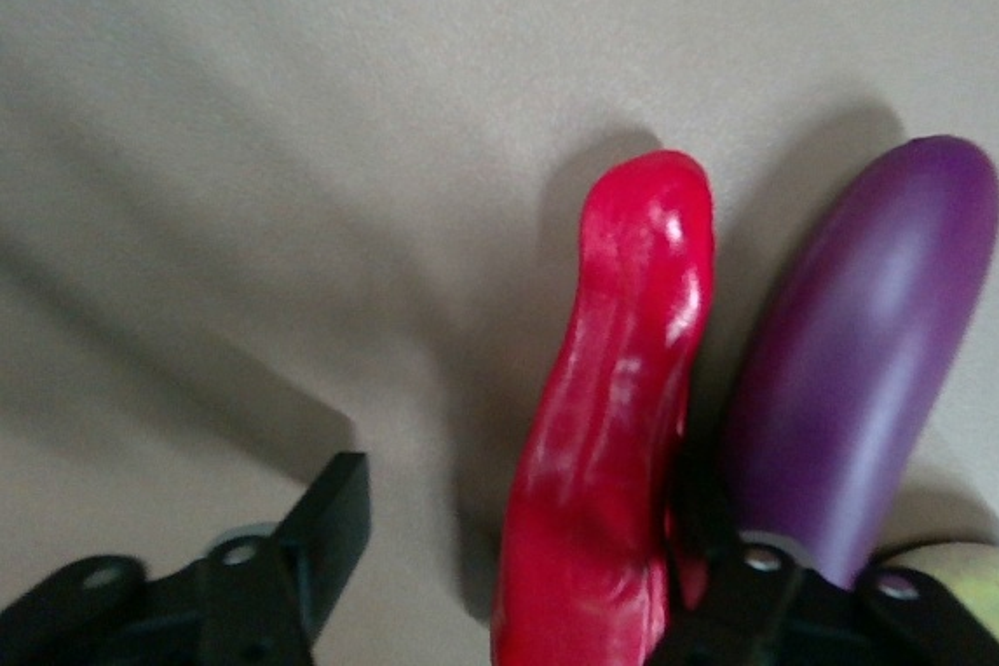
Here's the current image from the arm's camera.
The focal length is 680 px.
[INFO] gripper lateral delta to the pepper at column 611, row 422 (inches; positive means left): -0.8
